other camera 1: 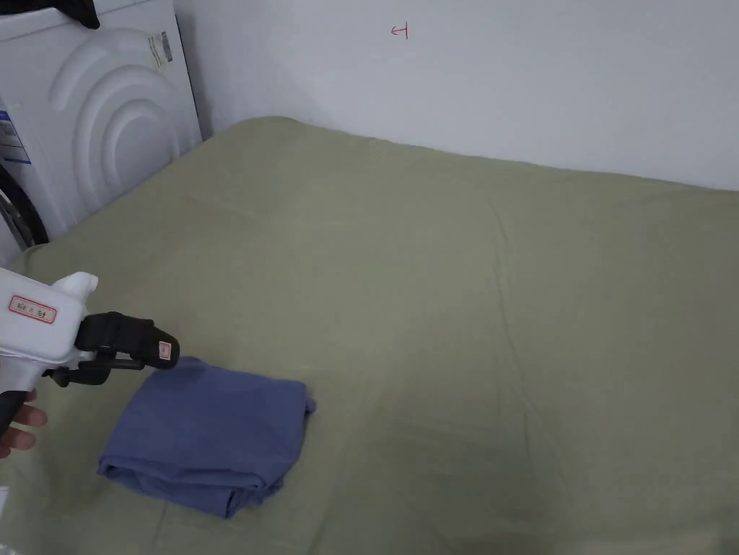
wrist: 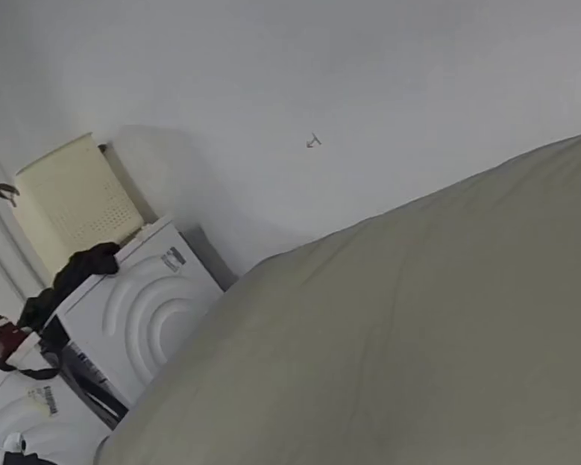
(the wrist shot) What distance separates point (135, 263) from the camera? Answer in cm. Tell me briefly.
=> I'd say 137.6 centimeters.
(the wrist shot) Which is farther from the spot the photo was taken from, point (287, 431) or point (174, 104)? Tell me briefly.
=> Point (174, 104) is further.
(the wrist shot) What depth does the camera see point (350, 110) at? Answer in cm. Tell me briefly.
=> 116.7 centimeters, roughly.
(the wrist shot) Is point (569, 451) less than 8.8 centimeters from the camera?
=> No
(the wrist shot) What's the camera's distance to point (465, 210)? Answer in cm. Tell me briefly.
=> 75.0 centimeters, roughly.
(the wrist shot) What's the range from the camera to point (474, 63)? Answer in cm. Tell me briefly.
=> It's 93.8 centimeters away.
